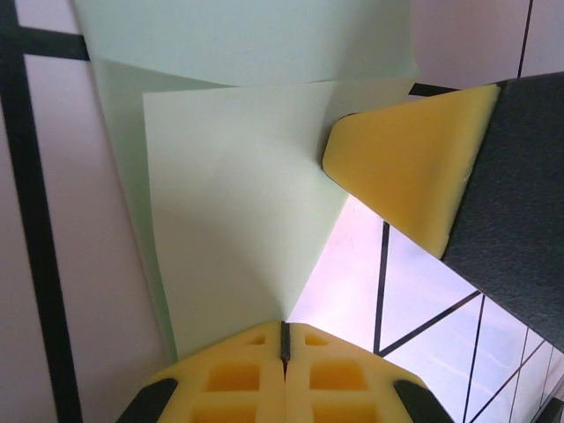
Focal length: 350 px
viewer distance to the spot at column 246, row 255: 8.8 cm.
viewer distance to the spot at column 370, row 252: 12.0 cm.
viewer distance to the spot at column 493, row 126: 6.5 cm.
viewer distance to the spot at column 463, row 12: 12.7 cm.
